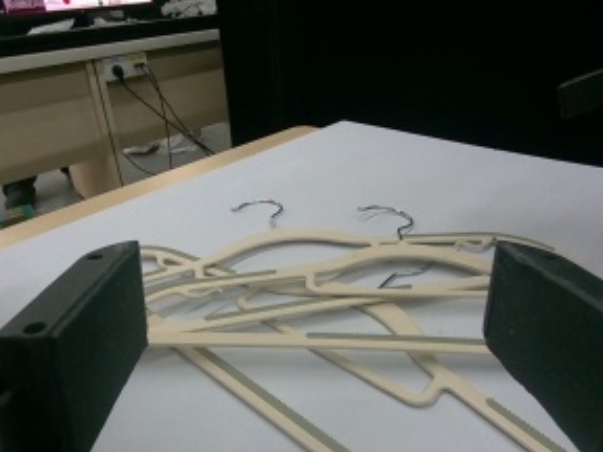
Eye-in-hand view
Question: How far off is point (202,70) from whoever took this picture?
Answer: 183.0 centimetres

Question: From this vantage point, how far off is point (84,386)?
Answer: 7.0 centimetres

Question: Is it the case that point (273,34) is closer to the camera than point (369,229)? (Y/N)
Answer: N

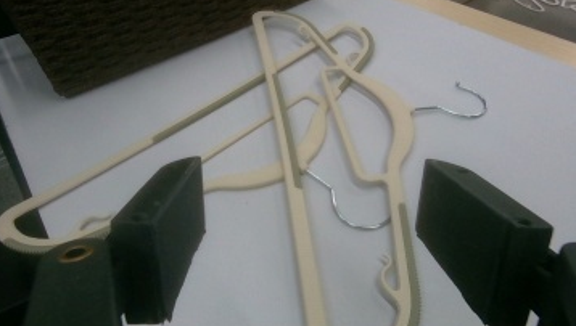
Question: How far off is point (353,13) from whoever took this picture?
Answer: 47.3 centimetres

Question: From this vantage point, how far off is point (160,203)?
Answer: 7.5 centimetres

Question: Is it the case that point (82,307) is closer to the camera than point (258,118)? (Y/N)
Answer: Y

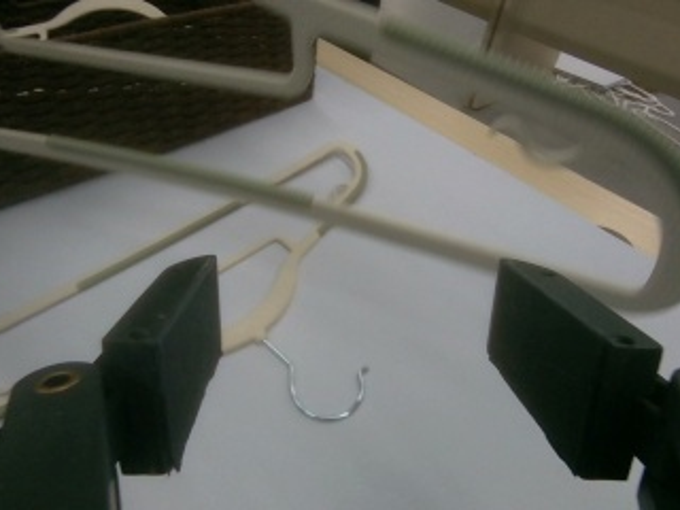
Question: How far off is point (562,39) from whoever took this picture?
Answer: 162.5 centimetres

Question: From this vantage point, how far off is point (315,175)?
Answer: 44.9 centimetres

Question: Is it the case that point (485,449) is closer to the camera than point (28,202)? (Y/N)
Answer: Y

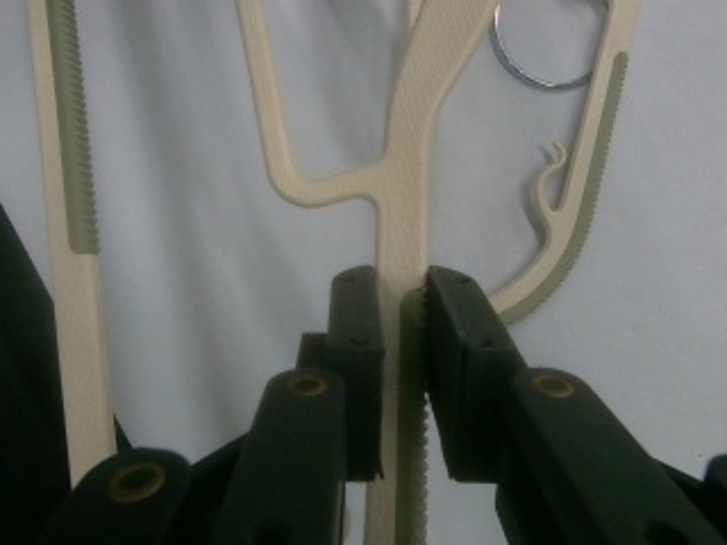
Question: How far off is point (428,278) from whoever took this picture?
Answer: 9.3 centimetres

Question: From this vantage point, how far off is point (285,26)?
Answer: 17.5 centimetres

